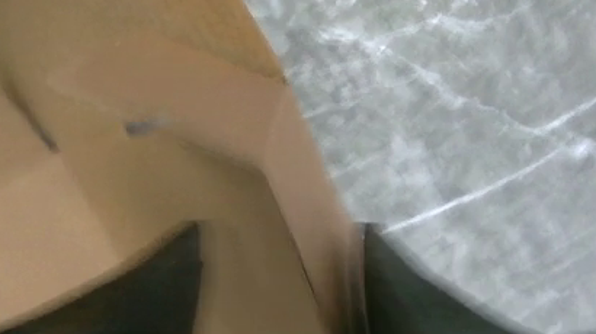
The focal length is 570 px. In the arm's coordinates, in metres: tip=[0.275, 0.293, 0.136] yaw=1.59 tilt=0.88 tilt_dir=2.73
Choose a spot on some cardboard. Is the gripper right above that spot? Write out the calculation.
Cardboard: pixel (125, 0)
Spot straight below the gripper: (168, 181)
Offset right in the image ≈ -0.031 m
Offset up in the image ≈ 0.065 m
Image right, in the arm's axes = (cos(yaw), sin(yaw)) = (cos(1.59), sin(1.59)) = (-0.019, 1.000)
Image up, in the arm's axes = (-sin(yaw), cos(yaw)) = (-1.000, -0.019)
Move = offset right × image right + offset up × image up = -0.031 × (-0.019, 1.000) + 0.065 × (-1.000, -0.019) = (-0.064, -0.032) m
Target = tip + move = (0.275, 0.293) + (-0.064, -0.032) = (0.211, 0.261) m
Distance to move = √((-0.064)² + (-0.032)²) = 0.072 m
Lined up (within 0.02 m)? 0.072 ≥ 0.02, so no
